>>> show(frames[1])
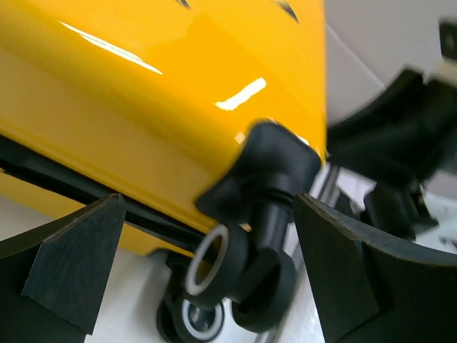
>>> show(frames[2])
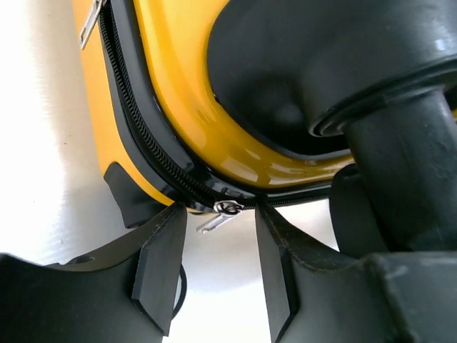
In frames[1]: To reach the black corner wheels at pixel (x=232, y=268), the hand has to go right.
